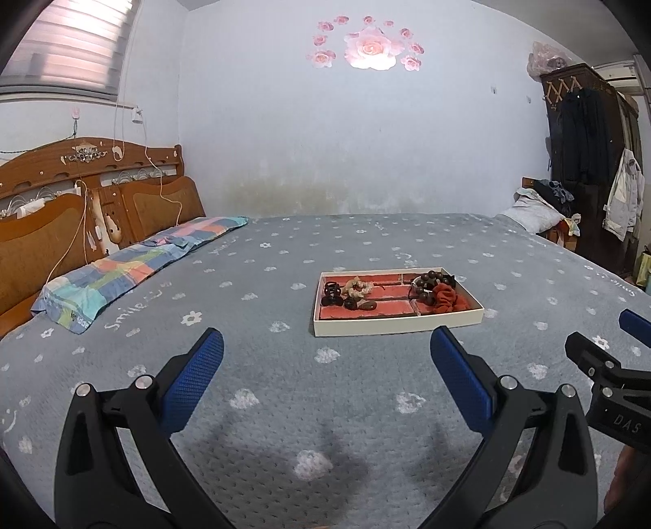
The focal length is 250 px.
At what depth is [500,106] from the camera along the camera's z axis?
1.339m

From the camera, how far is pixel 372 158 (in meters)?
1.575

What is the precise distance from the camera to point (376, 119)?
58.46 inches

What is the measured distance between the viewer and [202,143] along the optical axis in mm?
1573

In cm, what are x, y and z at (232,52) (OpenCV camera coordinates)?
(-70.8, -157.3, 132.5)

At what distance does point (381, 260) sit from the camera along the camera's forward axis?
816 mm

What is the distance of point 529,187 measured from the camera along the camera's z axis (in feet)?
4.829

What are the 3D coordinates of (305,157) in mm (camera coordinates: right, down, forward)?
(-134, -686, 1595)

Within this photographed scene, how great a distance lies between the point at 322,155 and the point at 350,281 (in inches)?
49.19

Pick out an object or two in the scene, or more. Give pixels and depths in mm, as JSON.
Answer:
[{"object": "jewelry tray", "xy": [397, 322], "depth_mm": 418}]

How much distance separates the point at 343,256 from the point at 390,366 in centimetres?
56.4

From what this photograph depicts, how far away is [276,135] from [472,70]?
1.626m

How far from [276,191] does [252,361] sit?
1473 millimetres

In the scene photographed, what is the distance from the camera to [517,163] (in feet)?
4.837

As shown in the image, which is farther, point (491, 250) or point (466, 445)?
point (491, 250)

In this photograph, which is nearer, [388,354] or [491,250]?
[388,354]

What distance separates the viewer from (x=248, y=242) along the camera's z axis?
3.668 feet

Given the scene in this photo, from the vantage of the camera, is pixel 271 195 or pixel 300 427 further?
pixel 271 195
